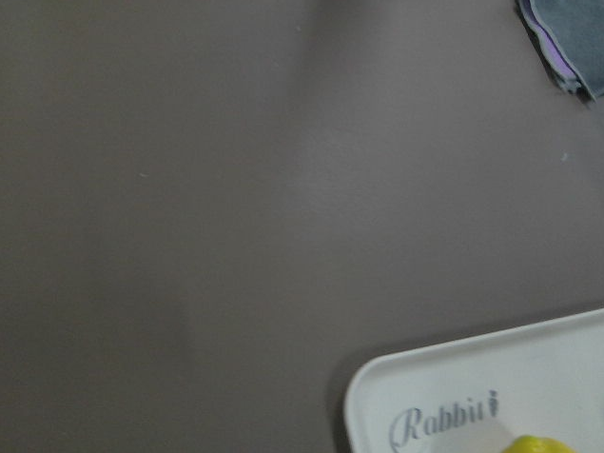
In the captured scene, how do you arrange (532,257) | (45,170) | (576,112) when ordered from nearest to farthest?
1. (45,170)
2. (532,257)
3. (576,112)

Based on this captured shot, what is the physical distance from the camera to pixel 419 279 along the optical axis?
338 millimetres

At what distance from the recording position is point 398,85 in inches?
16.06

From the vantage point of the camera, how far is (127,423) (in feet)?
0.851

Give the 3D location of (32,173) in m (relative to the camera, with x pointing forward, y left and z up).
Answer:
(0.303, 0.184, 0.036)

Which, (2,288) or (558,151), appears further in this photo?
(558,151)

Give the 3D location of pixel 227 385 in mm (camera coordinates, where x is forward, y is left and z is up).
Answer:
(280, 47, -101)

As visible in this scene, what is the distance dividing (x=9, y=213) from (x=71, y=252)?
0.049 meters

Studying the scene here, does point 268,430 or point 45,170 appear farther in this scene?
point 45,170

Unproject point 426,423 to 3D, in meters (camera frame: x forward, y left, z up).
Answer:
(0.296, -0.083, -0.132)

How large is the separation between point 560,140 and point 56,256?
44.5cm

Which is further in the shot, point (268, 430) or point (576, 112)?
point (576, 112)

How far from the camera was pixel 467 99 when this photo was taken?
420 mm

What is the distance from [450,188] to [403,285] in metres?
0.101

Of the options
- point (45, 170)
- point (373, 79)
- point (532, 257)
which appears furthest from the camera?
point (373, 79)

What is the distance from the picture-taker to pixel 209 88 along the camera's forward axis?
0.361m

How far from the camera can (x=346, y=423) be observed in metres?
0.285

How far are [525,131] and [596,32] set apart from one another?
0.569ft

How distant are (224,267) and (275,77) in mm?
175

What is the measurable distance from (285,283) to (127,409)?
126 mm

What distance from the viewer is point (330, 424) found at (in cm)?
28.5

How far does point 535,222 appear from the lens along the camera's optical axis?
1.257ft

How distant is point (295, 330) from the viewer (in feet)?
0.992
